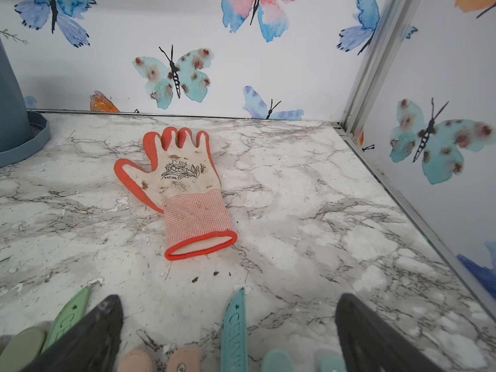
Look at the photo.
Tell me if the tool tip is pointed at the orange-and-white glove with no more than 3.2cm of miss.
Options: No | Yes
No
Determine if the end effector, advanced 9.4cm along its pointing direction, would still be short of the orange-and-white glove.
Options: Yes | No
Yes
